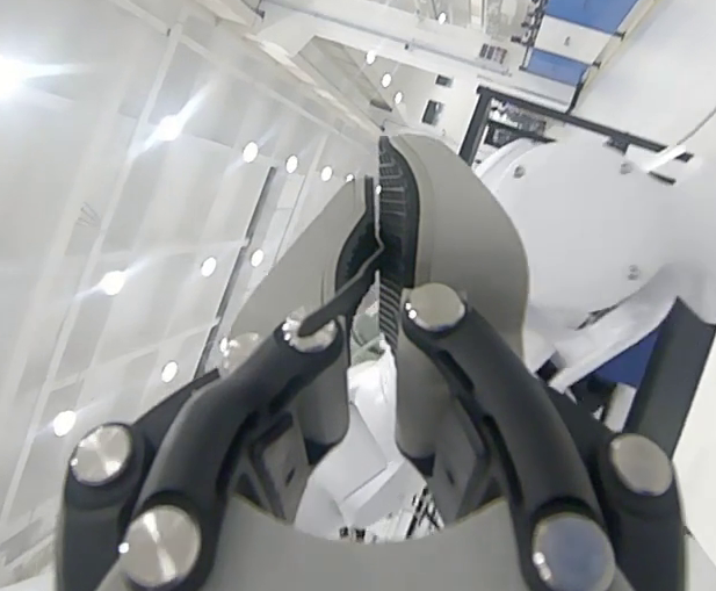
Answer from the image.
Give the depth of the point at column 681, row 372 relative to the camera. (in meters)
1.416 m

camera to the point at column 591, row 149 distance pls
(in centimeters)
23.9 cm

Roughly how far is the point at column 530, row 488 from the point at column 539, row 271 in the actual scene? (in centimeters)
18.5 cm

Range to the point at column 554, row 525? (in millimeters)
67 mm

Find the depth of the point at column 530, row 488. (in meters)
0.072 m

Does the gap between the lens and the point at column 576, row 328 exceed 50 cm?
no

